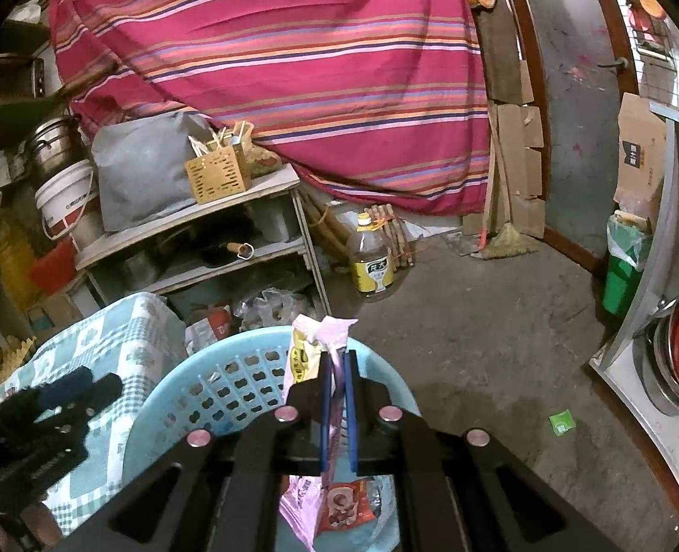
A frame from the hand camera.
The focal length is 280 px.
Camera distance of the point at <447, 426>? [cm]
61.6 cm from the camera.
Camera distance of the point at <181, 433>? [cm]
22.3 cm from the camera.
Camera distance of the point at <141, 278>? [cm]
80.0 cm from the camera.
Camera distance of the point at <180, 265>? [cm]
87.0 cm from the camera.
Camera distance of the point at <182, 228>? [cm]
85.5 cm from the camera.
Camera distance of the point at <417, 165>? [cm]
112.4 cm from the camera.
